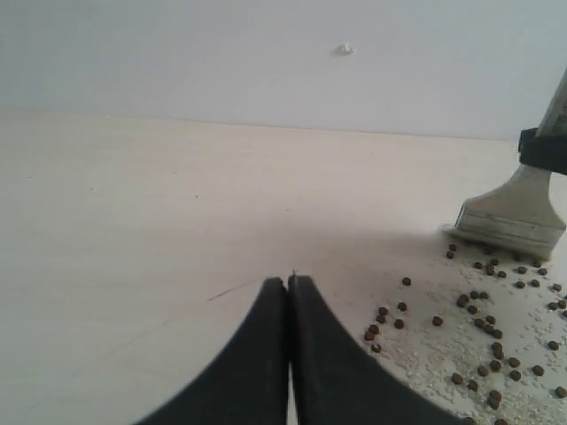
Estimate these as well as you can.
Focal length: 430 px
Now determine: the spot at (239, 390) or the spot at (146, 327), which is farther from the camera?
Answer: the spot at (146, 327)
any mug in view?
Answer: No, there's no mug in view.
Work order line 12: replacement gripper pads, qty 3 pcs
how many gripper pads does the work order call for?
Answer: It calls for 3 pcs.
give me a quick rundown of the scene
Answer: A pale, mostly bare surface runs back to a light grey-blue wall. Small dark bean-like pieces are scattered at the lower right, near a pale grey flared tool with a black part on it. A dark pointed shape, probably part of the gripper, sticks up from the bottom centre.
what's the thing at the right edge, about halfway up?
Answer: A pale grey tool with a flared end
